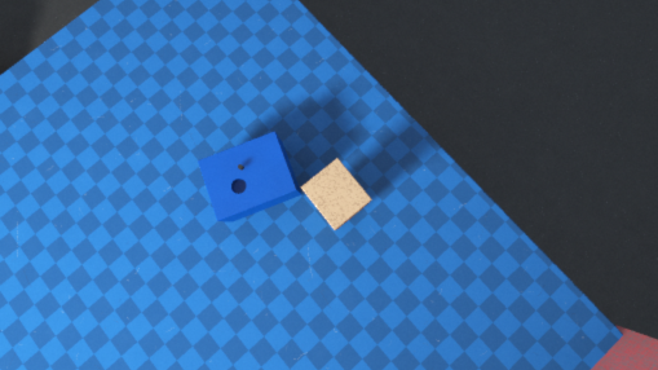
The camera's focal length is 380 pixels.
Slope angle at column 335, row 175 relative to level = 0 degrees
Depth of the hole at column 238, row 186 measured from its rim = 1.5 centimetres
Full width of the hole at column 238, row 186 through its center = 2.1 centimetres
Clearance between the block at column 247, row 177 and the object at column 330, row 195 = 2.0 centimetres
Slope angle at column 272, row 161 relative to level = 0 degrees
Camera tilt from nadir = 7 degrees
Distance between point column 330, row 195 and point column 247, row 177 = 16.8 centimetres
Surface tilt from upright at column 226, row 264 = 90 degrees
